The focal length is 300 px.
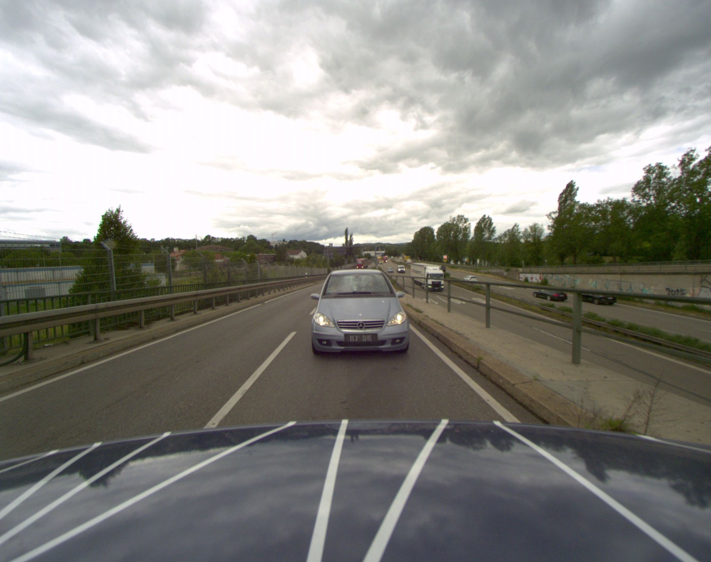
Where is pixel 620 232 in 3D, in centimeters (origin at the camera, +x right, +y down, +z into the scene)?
(4477, -836, 5190)

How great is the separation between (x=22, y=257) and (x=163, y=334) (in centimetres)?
311

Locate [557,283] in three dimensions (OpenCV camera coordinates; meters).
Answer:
(33.93, 0.34, 51.68)

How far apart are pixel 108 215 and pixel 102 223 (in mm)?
414

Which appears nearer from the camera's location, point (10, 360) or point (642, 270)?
point (10, 360)

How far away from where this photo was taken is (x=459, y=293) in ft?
148

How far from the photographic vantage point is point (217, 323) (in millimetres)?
9890

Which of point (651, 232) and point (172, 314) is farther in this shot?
point (651, 232)

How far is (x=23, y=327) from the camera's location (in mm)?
4545

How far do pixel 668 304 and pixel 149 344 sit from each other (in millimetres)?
46709

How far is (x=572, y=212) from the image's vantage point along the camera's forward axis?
58.5 metres

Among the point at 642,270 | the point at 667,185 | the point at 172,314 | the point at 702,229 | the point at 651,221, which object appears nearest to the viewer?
the point at 172,314

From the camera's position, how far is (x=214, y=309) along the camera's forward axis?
37.5ft

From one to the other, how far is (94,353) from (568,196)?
8389 centimetres

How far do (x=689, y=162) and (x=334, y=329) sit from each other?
64.9 meters

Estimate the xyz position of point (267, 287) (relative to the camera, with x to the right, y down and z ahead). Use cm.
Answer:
(-556, 39, 1810)

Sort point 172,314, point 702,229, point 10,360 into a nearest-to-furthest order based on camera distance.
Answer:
point 10,360 → point 172,314 → point 702,229

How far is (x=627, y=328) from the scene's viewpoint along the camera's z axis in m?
22.0

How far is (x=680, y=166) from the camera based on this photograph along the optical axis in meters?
45.0

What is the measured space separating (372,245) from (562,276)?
120 ft

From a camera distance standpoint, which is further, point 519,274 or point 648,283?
point 519,274

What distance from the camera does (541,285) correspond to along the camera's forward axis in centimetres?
5339

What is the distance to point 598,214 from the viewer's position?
48.3 m
